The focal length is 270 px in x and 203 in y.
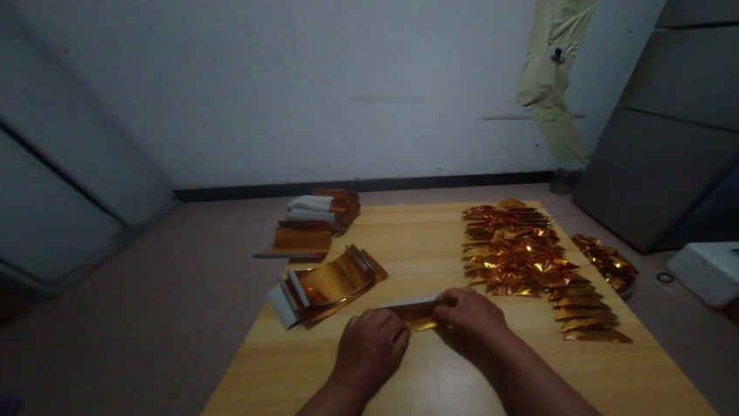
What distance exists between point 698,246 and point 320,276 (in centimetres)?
136.5

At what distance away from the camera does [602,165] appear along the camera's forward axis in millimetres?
1155

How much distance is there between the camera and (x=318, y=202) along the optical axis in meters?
0.640

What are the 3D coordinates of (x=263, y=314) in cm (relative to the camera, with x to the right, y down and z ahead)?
(-16.5, 23.0, 50.6)

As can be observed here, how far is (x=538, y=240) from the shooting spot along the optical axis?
49.0cm

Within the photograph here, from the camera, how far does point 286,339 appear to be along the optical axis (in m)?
0.453

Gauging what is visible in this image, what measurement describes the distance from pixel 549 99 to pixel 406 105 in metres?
0.796

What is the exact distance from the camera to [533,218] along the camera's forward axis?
23.19 inches

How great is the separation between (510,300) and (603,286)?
174 millimetres

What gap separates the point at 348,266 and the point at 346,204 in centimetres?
22.7

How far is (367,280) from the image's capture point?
0.501 metres

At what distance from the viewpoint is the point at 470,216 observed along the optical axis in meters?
0.641

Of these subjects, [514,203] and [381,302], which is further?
[514,203]

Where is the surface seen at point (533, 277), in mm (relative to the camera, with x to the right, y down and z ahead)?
(283, 164, 427)

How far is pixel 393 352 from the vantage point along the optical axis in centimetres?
36.0

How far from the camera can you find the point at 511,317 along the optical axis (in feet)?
1.288

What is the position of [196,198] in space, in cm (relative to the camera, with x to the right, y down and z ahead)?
(-113.2, -8.6, 223.0)

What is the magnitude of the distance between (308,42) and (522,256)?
1.525 m

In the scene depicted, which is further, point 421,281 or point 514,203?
point 514,203

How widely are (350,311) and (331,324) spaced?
3.5 centimetres
